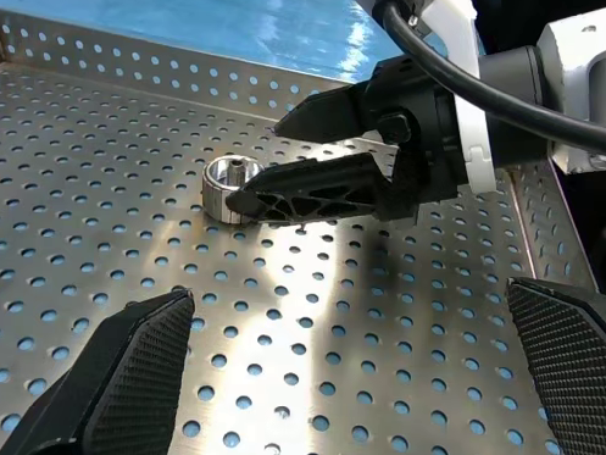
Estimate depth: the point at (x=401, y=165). About 20.5 centimetres
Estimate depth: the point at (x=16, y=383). About 17.2 centimetres
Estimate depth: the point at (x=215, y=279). About 22.1 centimetres
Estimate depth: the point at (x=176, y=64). About 33.9 centimetres
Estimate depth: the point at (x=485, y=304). About 23.2 centimetres
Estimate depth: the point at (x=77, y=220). About 23.9 centimetres
